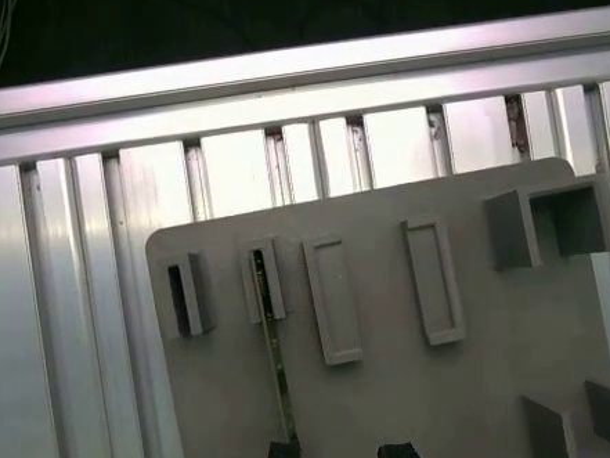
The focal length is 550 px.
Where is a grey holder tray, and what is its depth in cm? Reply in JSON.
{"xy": [417, 342], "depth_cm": 25.7}
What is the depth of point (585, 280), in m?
0.261
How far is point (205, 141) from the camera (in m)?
0.266
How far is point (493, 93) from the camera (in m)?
0.271
